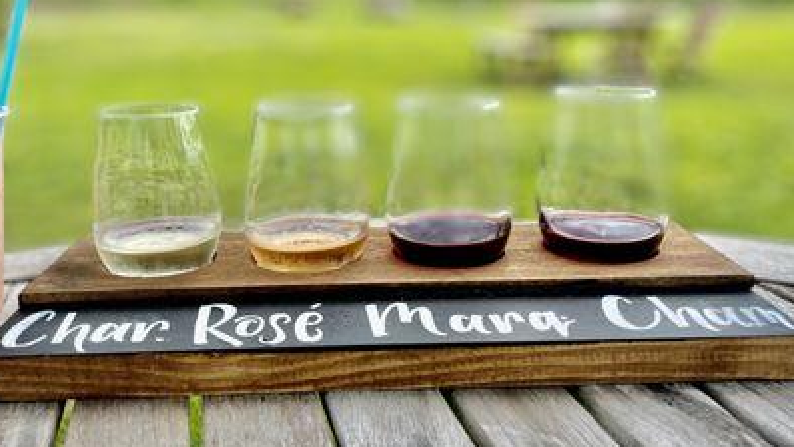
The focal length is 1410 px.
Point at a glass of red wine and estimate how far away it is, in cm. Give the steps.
Position in the image: (603, 174)
Edges: (601, 260), (607, 86)
Apparent size = √((607 - 601)² + (260 - 86)²) = 174 px
Actual size ≈ 9.0 cm
Distance = focal length × actual size / apparent size = 1410 × 9.0 / 174 = 72.9 cm
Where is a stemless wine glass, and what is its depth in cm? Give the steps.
Position in the image: (154, 192)
Edges: (146, 104), (162, 274)
Apparent size = √((162 - 146)² + (274 - 104)²) = 171 px
Actual size ≈ 8.6 cm
Distance = focal length × actual size / apparent size = 1410 × 8.6 / 171 = 70.9 cm
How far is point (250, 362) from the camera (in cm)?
65.1
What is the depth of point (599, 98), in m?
0.73
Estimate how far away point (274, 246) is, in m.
0.71
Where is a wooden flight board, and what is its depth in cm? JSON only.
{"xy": [386, 326], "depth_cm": 66.9}
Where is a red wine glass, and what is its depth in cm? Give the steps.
Position in the image: (449, 180)
Edges: (449, 92), (449, 266)
Apparent size = 266 - 92 = 174 px
Actual size ≈ 8.7 cm
Distance = focal length × actual size / apparent size = 1410 × 8.7 / 174 = 70.5 cm
